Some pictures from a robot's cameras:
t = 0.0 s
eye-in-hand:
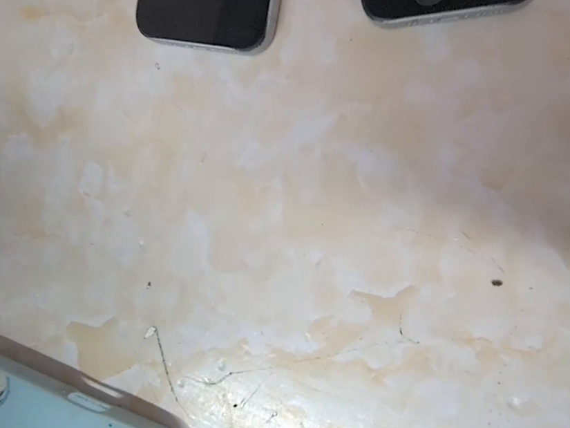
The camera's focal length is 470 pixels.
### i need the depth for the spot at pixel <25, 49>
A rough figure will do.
0.27m

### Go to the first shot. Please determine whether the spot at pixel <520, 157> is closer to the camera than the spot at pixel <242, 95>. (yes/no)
Yes

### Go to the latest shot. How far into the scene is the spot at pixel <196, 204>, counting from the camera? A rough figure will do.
0.23m

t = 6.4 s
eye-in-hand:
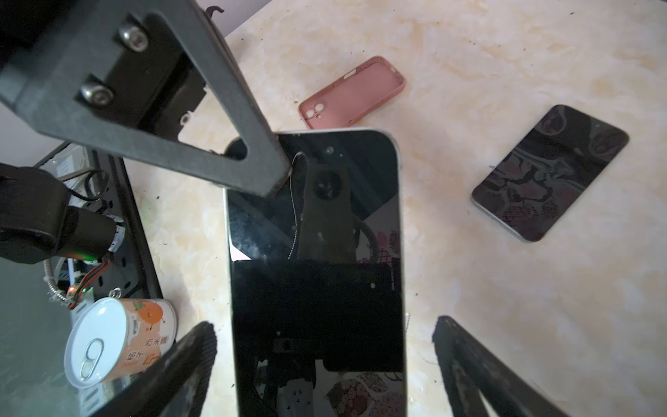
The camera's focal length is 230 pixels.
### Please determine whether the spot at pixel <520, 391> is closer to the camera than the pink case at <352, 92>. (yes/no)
Yes

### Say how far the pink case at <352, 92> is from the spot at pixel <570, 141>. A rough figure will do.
0.26m

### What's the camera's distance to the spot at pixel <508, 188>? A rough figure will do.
0.24m

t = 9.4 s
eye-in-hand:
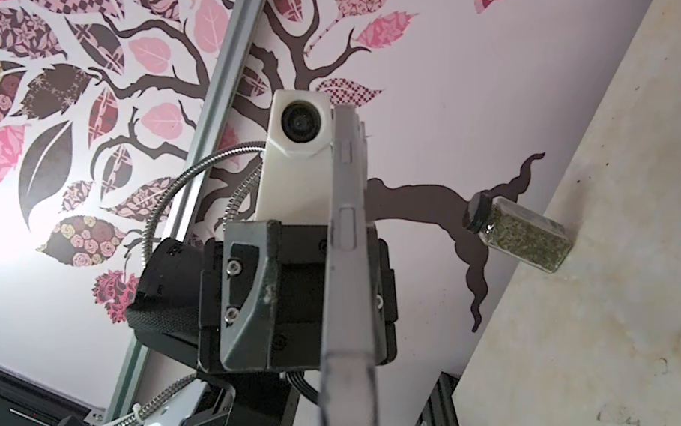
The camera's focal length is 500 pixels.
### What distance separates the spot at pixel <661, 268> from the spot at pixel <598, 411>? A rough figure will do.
0.11m

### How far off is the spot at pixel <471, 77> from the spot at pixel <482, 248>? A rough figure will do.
0.22m

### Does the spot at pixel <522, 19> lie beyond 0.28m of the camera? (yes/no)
Yes

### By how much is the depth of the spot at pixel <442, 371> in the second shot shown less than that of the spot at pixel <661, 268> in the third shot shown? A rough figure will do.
0.29m

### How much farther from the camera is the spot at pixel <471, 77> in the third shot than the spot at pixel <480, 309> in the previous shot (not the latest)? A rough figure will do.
0.44m

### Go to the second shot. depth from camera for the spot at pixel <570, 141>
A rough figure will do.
0.24m

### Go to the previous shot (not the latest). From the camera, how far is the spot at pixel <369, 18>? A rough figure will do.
0.40m

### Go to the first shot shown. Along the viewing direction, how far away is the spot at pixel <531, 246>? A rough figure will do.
0.17m

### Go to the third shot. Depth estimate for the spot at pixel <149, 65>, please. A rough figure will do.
0.67m

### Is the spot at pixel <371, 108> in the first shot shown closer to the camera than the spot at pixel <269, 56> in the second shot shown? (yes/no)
Yes

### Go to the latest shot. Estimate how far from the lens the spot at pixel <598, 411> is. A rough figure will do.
0.39m

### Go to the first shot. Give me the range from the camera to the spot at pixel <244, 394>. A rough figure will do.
0.22m

